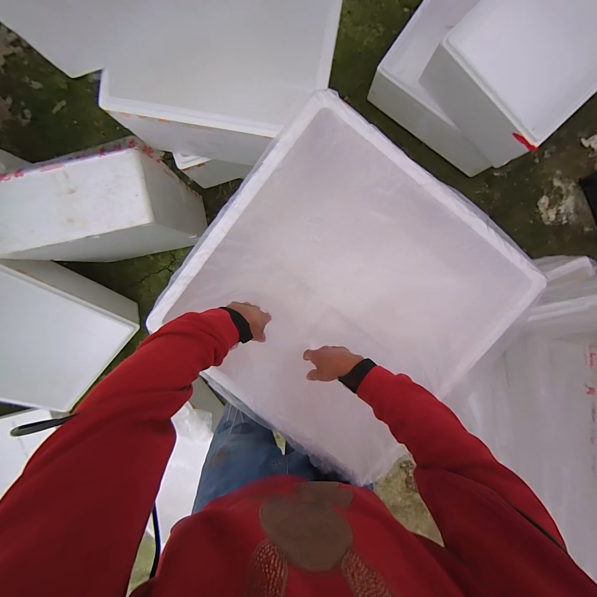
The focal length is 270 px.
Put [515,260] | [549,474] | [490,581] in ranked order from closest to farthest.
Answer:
[490,581]
[515,260]
[549,474]

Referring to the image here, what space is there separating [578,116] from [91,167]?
183.2 cm

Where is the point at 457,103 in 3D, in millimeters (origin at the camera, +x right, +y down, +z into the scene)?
(535, -658, 918)

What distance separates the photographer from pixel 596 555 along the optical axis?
1.288ft

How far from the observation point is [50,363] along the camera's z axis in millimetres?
1327

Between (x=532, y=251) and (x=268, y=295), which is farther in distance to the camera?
(x=532, y=251)

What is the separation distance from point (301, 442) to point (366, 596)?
0.30 meters

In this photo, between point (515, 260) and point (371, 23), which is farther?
point (371, 23)

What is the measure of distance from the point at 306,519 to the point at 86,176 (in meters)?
0.91

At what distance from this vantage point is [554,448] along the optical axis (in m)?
0.48

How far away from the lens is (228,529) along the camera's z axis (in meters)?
0.21

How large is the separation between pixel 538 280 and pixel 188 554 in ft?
1.81

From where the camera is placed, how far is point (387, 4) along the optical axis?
111.3 centimetres

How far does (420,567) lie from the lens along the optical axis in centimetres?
21.1

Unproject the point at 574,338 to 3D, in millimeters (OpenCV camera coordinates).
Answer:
(449, 65, 443)

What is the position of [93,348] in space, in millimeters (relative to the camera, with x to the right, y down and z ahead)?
(-1099, 270, 1462)

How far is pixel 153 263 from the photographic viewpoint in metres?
1.25

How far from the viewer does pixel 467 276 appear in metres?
0.43

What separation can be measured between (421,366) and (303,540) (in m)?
0.33

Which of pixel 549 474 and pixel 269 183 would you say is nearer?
pixel 269 183

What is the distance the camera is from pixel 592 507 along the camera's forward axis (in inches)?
15.79

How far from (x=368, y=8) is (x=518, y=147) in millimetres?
854

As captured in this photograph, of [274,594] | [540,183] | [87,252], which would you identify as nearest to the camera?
[274,594]
